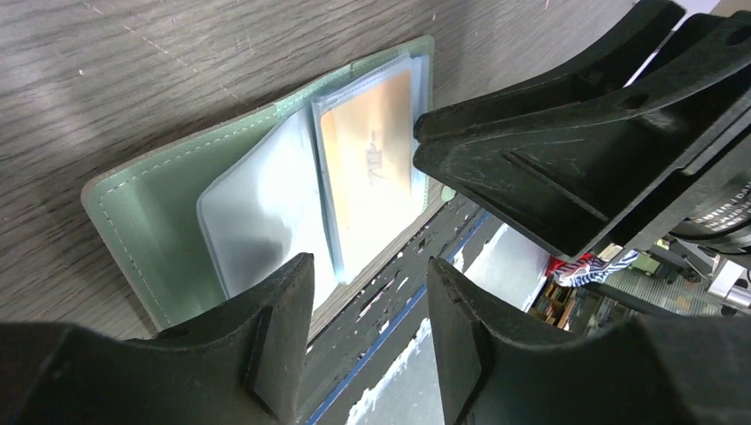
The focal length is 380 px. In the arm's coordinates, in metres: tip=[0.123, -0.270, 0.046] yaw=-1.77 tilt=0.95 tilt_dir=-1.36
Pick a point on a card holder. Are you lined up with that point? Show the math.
Card holder: at (139, 199)
Where the gripper would land if lowered vertically: (316, 234)
Error right in the picture ~ -0.060 m
Error up in the picture ~ 0.042 m
Picture right, in the arm's axes = (cos(yaw), sin(yaw)) = (cos(-1.77), sin(-1.77)) = (-0.198, -0.980)
Picture up, in the arm's axes = (-sin(yaw), cos(yaw)) = (0.980, -0.198)
Move = error right * picture right + error up * picture up = -0.060 * (-0.198, -0.980) + 0.042 * (0.980, -0.198) = (0.053, 0.050) m
New position = tip + move = (0.123, -0.270) + (0.053, 0.050) = (0.176, -0.220) m
Length of the move = sqrt(0.053**2 + 0.050**2) = 0.073 m
Lined up (within 0.02 m)? 0.073 >= 0.02, so no
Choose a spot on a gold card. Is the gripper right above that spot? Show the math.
Gold card: at (366, 126)
Where the gripper would land if lowered vertically: (316, 234)
Error right in the picture ~ 0.026 m
Error up in the picture ~ 0.042 m
Picture right, in the arm's axes = (cos(yaw), sin(yaw)) = (cos(-1.77), sin(-1.77)) = (-0.198, -0.980)
Picture up, in the arm's axes = (-sin(yaw), cos(yaw)) = (0.980, -0.198)
Move = error right * picture right + error up * picture up = 0.026 * (-0.198, -0.980) + 0.042 * (0.980, -0.198) = (0.036, -0.034) m
New position = tip + move = (0.123, -0.270) + (0.036, -0.034) = (0.159, -0.304) m
Length of the move = sqrt(0.036**2 + (-0.034)**2) = 0.050 m
Lined up (within 0.02 m)? 0.050 >= 0.02, so no
